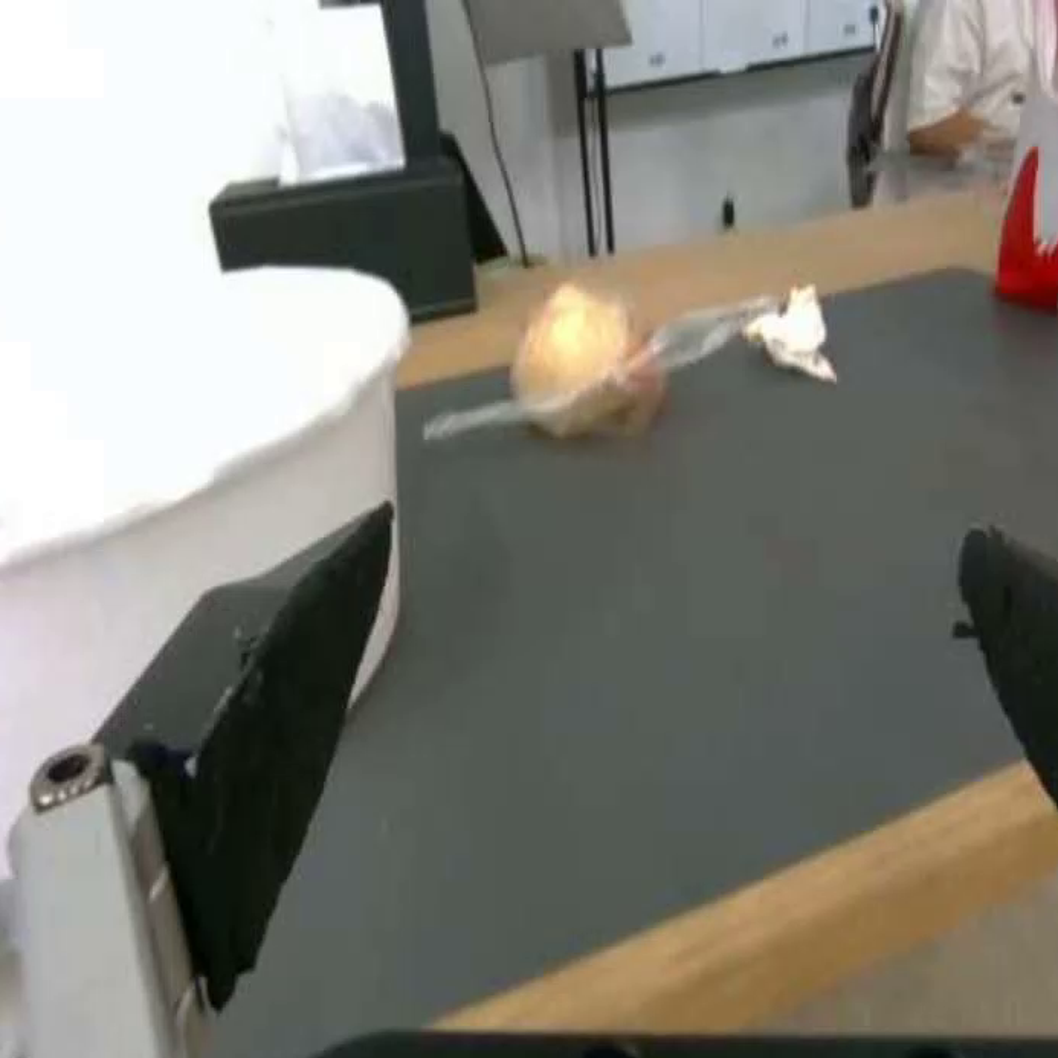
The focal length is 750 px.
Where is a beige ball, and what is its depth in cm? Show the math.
Position in the image: (579, 345)
Opposite edges: (522, 341), (660, 398)
Size in pixels = √((660 − 522)² + (398 − 341)²) = 149 px
Physical size ≈ 8.3 cm
Distance from the camera = focal length × physical size ÷ size in pixels = 750 × 8.3 ÷ 149 = 41.8 cm
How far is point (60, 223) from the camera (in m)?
0.66
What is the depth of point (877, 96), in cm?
214.0
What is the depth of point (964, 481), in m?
0.36
